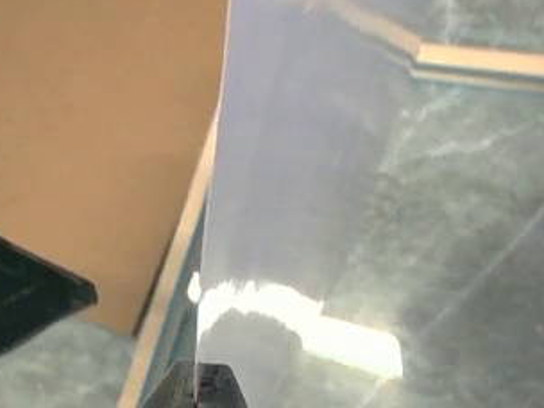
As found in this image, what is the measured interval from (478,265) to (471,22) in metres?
0.175

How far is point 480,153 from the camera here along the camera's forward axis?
0.529m

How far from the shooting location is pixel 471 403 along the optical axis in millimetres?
479

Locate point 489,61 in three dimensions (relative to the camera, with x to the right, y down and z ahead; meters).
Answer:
(0.145, -0.094, 0.540)

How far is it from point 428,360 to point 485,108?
17.4cm

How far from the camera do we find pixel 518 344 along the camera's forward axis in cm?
48.1

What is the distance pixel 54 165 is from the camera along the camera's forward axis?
66.2 centimetres

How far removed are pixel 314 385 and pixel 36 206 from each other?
0.292 metres

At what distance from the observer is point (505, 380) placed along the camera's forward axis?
477 millimetres

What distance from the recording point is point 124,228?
24.22 inches

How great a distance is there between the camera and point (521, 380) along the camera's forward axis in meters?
0.473

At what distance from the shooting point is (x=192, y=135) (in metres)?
0.618

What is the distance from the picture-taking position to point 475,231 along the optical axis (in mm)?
513

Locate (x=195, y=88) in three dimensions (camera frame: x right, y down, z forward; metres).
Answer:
(-0.062, -0.091, 0.631)

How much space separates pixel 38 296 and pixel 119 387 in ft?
0.645

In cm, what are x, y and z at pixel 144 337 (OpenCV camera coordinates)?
(-9.7, 10.1, 57.9)
